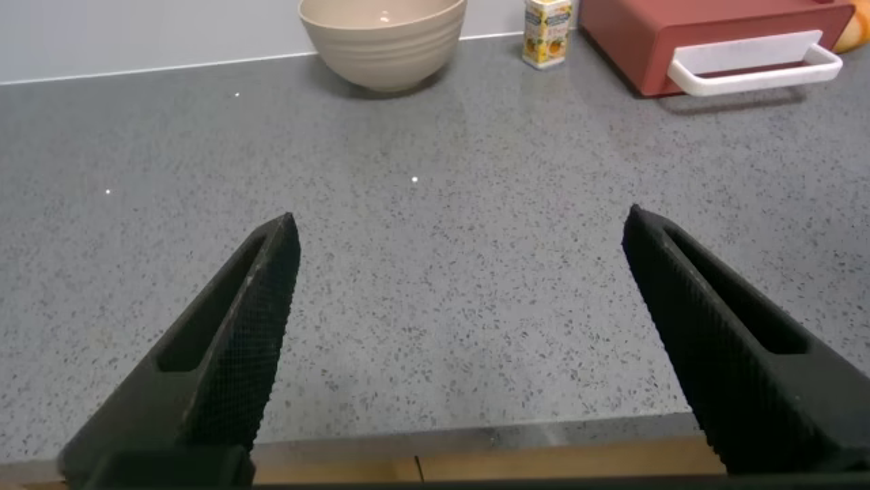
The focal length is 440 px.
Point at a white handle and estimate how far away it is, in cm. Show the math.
Pixel: (786, 48)
Endpoints: (668, 74), (832, 54)
Size in the image = sqrt((832 - 668)^2 + (74 - 54)^2) = 165 px
Real size: about 15.5 cm
Depth = focal length * real size / size in the image = 440 * 15.5 / 165 = 41.3 cm
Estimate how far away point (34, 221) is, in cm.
41.8
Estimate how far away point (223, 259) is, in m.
0.363
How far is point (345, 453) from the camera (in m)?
0.261
